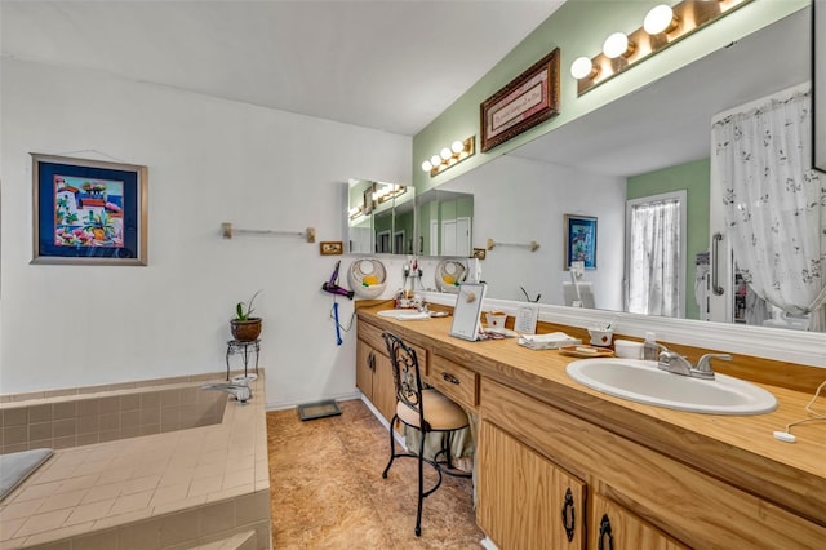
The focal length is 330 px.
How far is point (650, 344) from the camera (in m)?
1.216
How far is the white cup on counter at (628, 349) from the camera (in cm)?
125.8
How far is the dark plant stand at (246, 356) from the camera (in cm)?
269.7
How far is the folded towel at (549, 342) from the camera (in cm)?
147.6
